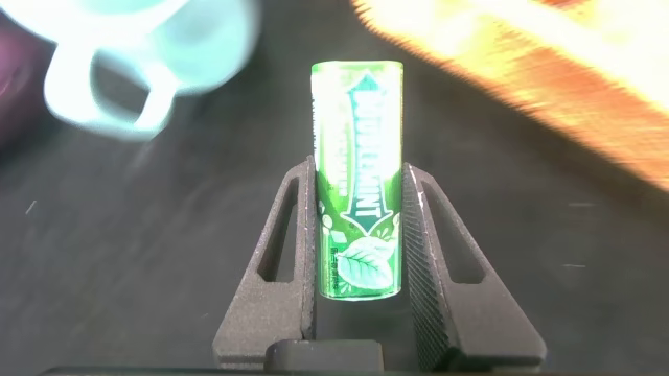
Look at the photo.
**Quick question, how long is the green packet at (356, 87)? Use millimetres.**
I'd say 75 mm.

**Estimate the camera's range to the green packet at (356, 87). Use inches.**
4.0 in.

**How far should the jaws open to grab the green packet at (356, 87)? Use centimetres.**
It's about 2.8 cm across.

